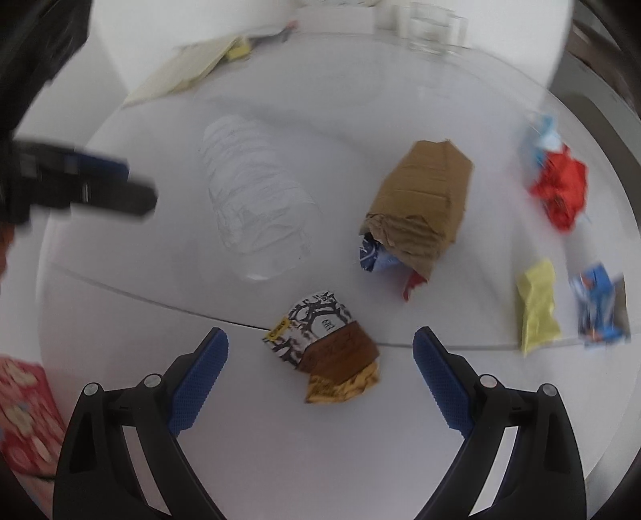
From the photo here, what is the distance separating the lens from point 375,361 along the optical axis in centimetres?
13.1

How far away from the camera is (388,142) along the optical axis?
0.721 ft

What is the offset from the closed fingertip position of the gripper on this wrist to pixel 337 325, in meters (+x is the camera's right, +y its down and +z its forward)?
(0.009, -0.001, 0.008)

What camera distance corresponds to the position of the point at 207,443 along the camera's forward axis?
123 millimetres

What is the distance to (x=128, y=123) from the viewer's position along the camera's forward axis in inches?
12.56

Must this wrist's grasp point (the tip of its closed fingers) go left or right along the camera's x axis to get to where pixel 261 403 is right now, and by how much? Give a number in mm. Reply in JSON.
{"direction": "left", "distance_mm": 38}

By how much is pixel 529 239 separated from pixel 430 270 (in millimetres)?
150

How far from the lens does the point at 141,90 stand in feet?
1.23

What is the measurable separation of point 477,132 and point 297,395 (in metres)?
0.34

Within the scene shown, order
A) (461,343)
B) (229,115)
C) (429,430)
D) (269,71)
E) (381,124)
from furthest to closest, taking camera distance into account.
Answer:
(269,71), (229,115), (381,124), (461,343), (429,430)

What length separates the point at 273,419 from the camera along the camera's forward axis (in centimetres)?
13.1

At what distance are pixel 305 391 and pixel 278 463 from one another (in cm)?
5.6

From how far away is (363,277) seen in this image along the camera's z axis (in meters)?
0.17

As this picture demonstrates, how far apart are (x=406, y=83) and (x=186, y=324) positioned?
0.41 metres

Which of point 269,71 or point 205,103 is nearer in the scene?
point 205,103

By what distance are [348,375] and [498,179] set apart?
239 millimetres

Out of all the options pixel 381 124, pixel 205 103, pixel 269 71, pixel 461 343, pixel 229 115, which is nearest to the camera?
pixel 461 343

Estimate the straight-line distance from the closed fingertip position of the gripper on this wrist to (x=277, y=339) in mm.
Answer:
26

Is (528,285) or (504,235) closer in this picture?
(528,285)

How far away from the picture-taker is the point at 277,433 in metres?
0.13

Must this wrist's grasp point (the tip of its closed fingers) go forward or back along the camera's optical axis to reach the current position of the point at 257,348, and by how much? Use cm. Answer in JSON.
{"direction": "forward", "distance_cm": 2.1}

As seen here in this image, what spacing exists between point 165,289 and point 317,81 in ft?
1.08

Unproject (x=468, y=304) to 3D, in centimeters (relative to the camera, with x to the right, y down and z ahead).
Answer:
(10.6, 2.9, 15.2)

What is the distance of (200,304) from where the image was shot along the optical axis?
165mm

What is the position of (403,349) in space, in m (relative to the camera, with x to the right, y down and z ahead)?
(0.053, 0.054, 0.145)

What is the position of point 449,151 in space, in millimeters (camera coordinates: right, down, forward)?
(88, -76, 138)

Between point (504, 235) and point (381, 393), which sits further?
point (504, 235)
